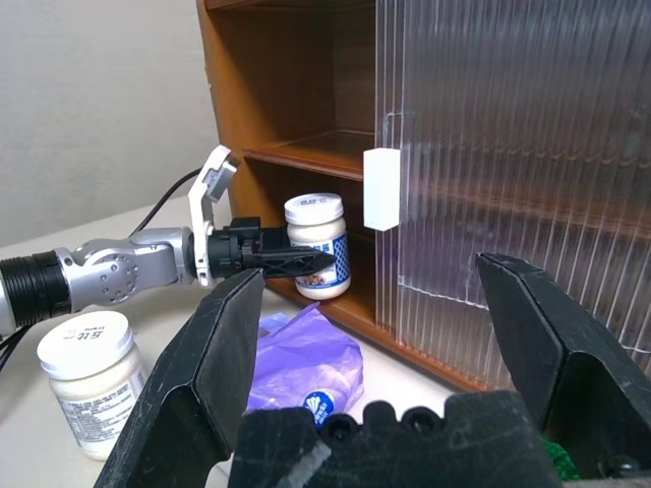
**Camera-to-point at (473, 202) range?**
around 10in

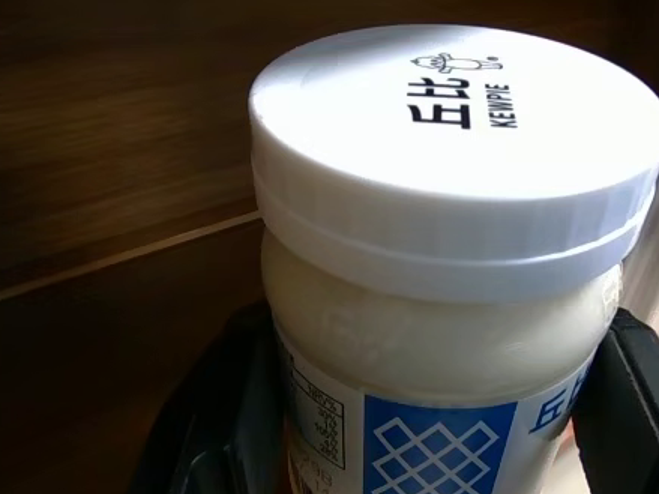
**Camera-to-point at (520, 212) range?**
around 2in

